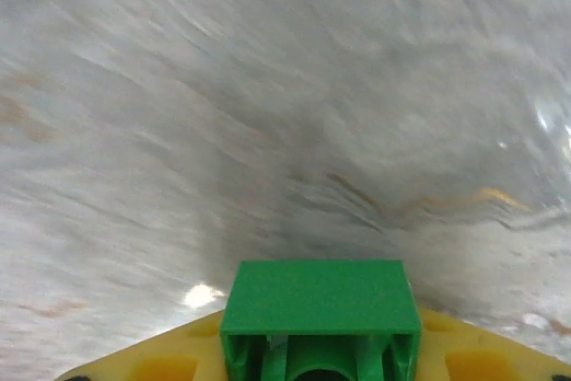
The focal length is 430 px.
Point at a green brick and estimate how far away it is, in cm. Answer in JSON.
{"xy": [333, 321], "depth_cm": 7.0}
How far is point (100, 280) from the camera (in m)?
0.100
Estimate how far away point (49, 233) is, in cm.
9.6
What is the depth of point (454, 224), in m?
0.091
